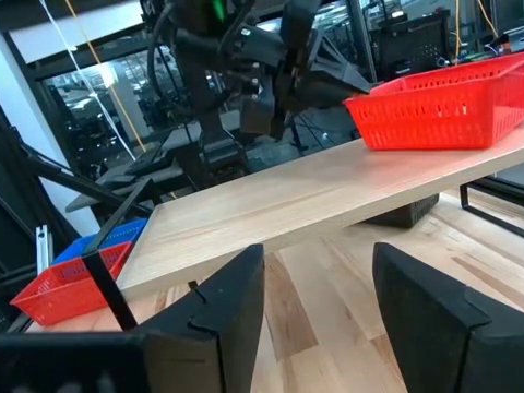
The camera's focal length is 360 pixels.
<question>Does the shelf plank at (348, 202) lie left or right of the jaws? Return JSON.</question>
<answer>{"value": "right"}</answer>
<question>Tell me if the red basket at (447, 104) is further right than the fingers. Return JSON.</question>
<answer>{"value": true}</answer>
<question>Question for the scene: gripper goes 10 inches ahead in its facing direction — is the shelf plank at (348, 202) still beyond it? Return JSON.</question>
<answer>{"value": false}</answer>
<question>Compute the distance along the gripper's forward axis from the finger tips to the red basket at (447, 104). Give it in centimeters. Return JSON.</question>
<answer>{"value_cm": 21.1}</answer>
